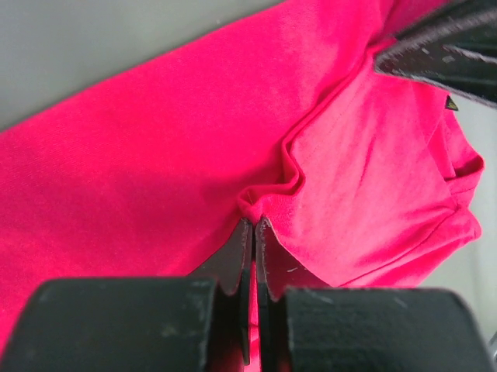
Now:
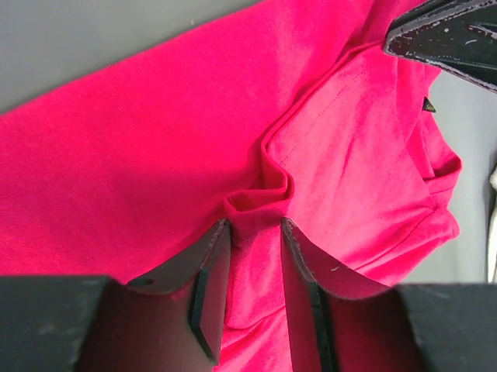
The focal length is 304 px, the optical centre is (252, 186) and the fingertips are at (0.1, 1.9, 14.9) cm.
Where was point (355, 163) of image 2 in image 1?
[376, 162]
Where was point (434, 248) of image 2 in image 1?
[455, 249]
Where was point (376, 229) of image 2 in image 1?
[396, 230]
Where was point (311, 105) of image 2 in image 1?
[336, 104]
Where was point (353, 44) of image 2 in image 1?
[374, 44]
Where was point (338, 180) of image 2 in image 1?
[358, 179]
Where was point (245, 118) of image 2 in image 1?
[268, 117]
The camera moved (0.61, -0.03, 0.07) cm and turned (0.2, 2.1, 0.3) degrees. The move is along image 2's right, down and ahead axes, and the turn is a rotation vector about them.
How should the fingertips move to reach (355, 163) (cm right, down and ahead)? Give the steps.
Match in image 1: (376, 162)
Lens distortion: small
Without the rotation = (376, 162) rotated by (-0.2, -2.1, -0.3) degrees = (363, 163)
Shift in x = 363 - 355 = 8 px, too small to triangulate
Depth: about 20.8 cm
Right of the camera = (x - centre x) * depth / focal length = (355 - 252) * 20.8 / 304 = 7.0 cm
Down from the camera = (y - centre y) * depth / focal length = (163 - 186) * 20.8 / 304 = -1.6 cm
From the fingertips = (right, down, depth) - fingertips = (7.0, -1.6, 20.8) - (0.1, 1.9, 14.9) = (6.9, -3.5, 5.9) cm
Is that point where the fingertips would close? no
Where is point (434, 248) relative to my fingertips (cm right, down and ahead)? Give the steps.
Match in image 1: (455, 249)
Lens distortion: small
Without the rotation = (455, 249) rotated by (-0.2, -2.1, -0.3) degrees = (440, 248)
Shift in x = 440 - 434 = 6 px, too small to triangulate
Depth: about 27.2 cm
Right of the camera: about 16.5 cm
Down from the camera: about 5.6 cm
From the fingertips = (right, down, depth) - fingertips = (16.5, 5.6, 27.2) - (0.1, 1.9, 14.9) = (16.4, 3.7, 12.3) cm
Is that point where the fingertips would close? no
